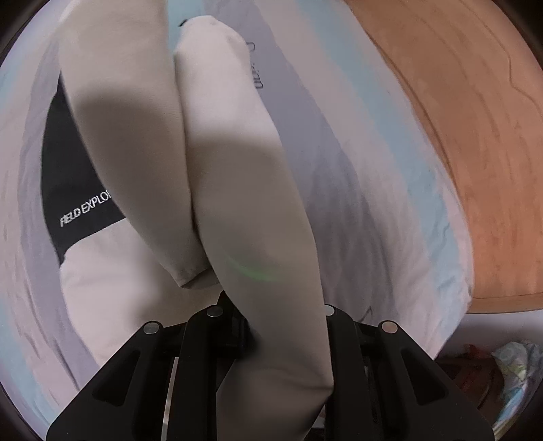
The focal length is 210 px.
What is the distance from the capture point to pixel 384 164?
1.031ft

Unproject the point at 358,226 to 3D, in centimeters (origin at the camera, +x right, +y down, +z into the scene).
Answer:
(12.4, 0.5, 26.8)

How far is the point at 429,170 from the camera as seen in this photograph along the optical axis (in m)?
0.383

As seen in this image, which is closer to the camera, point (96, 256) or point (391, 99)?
point (96, 256)

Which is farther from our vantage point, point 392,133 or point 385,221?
point 392,133

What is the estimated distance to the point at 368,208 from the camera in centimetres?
27.9

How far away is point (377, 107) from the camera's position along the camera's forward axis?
355mm

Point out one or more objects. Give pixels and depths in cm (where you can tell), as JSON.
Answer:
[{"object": "striped bed", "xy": [373, 204], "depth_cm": 28.3}, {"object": "beige jacket", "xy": [258, 210]}]

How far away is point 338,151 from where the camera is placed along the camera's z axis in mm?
292

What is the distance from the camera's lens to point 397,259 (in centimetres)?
28.3

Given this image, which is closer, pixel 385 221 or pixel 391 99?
pixel 385 221

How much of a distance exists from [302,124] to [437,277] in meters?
0.403

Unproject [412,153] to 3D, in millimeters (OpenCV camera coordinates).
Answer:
(325, -155, 369)

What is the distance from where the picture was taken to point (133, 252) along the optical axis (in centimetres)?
14.7

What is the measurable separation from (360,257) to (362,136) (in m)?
0.211

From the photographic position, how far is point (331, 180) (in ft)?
0.894

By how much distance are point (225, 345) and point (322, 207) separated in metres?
0.221

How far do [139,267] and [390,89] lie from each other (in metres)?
0.614
